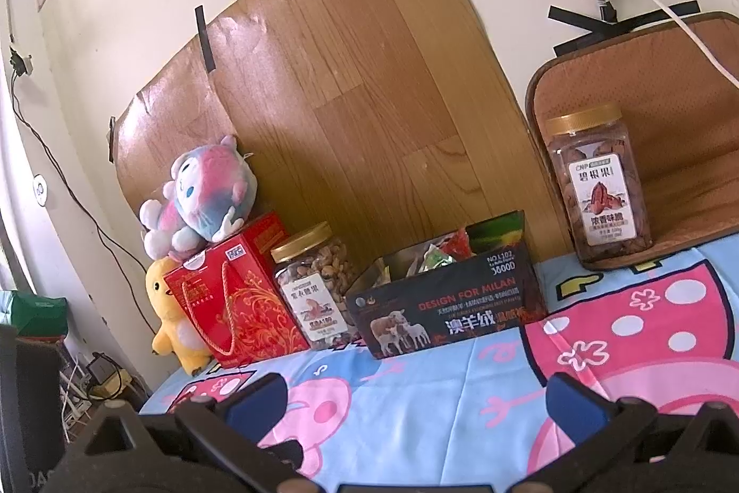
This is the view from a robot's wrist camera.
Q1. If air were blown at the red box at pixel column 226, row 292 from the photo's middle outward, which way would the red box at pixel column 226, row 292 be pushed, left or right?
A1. Left.

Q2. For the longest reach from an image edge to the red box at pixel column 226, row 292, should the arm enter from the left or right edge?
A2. Right.

